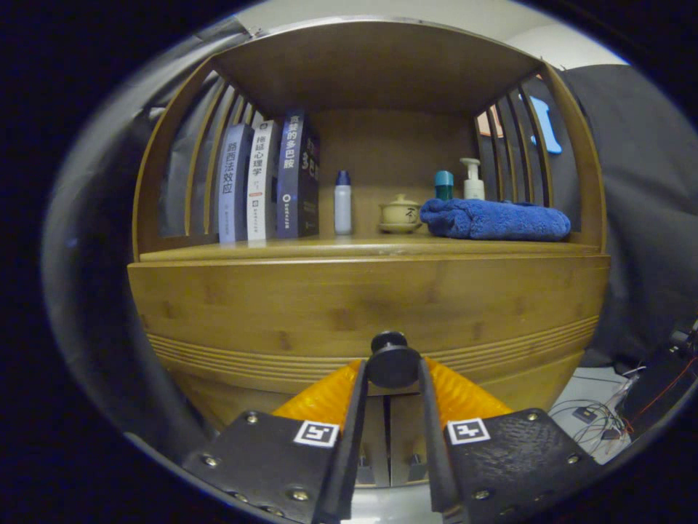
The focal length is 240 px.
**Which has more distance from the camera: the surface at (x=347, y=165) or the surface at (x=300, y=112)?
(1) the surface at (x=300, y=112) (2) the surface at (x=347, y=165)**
(2) the surface at (x=347, y=165)

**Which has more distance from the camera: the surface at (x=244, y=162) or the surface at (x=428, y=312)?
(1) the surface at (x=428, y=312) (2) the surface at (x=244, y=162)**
(2) the surface at (x=244, y=162)

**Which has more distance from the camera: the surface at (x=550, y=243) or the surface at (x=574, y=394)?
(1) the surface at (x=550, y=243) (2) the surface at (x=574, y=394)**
(2) the surface at (x=574, y=394)

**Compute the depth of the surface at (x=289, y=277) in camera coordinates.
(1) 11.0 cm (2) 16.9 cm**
(2) 16.9 cm

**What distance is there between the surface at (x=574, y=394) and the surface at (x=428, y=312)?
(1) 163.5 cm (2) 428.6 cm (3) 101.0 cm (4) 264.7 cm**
(3) 101.0 cm

